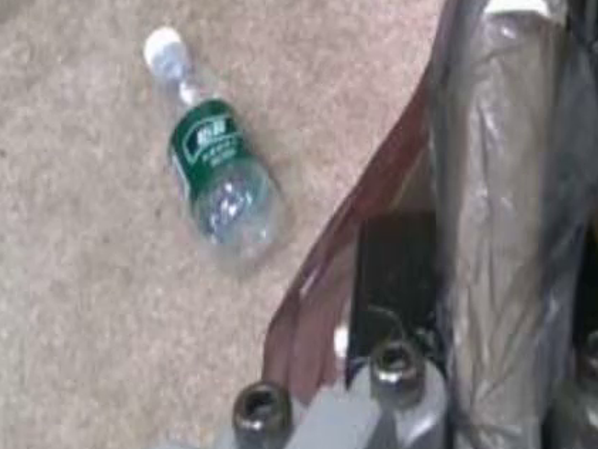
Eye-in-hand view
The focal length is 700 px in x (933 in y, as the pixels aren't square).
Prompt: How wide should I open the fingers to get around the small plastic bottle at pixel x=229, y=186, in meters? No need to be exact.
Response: ~0.06 m

